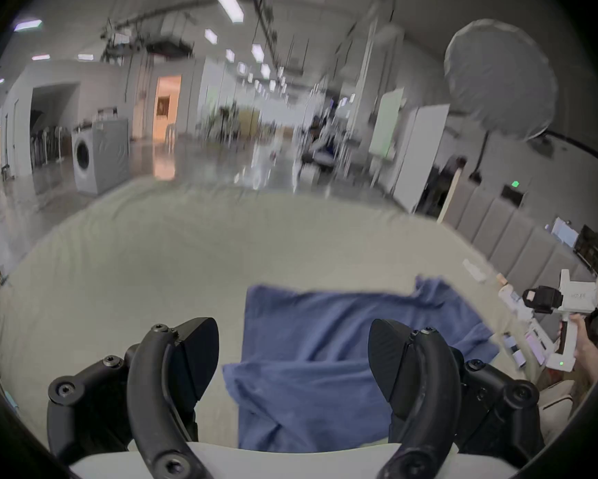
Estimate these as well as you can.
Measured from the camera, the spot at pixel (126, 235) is 0.51m away.
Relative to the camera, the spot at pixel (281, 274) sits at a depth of 0.55m.
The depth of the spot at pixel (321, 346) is 0.36m.
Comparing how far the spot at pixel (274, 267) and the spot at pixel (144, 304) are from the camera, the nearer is the spot at pixel (144, 304).
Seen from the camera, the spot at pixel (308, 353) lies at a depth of 0.34m.
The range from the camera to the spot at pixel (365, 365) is 0.32m.
